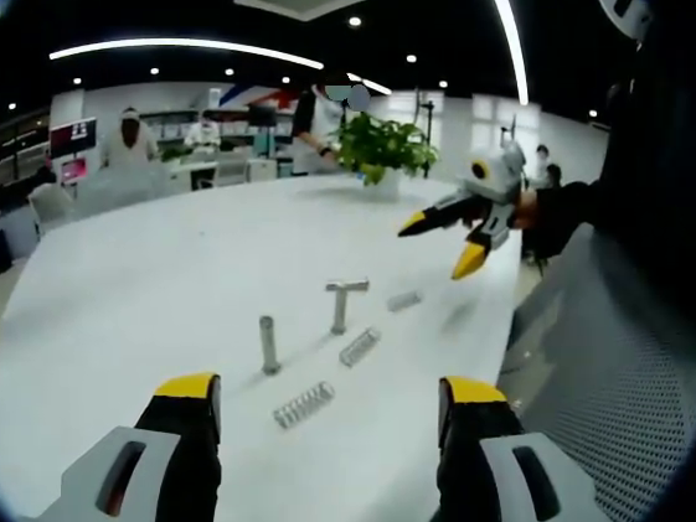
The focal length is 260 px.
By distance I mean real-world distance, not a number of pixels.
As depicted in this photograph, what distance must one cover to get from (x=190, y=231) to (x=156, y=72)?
16.425 feet

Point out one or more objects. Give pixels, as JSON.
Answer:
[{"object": "dark wall screen", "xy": [71, 135]}]

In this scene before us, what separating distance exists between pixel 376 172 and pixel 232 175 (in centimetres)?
251.2

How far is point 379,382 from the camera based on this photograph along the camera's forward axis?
220 mm

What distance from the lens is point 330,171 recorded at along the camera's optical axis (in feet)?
5.475

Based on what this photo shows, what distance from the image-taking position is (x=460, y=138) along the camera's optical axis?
4.226 meters

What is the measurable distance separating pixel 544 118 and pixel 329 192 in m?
4.753

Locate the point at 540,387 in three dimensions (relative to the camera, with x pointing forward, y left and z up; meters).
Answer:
(0.181, -0.186, -0.122)

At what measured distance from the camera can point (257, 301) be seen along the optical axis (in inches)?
12.47

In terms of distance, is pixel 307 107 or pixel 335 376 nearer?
pixel 335 376

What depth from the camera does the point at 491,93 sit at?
3.601 meters

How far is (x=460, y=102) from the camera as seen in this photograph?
3.999 meters

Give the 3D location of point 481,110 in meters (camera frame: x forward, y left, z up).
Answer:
(3.835, -2.517, 2.752)

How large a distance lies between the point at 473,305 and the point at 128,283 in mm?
528

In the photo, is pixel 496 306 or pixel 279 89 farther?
pixel 279 89

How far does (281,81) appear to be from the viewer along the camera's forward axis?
4507 millimetres

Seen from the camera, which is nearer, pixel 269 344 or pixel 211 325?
pixel 269 344

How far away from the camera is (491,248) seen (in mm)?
272
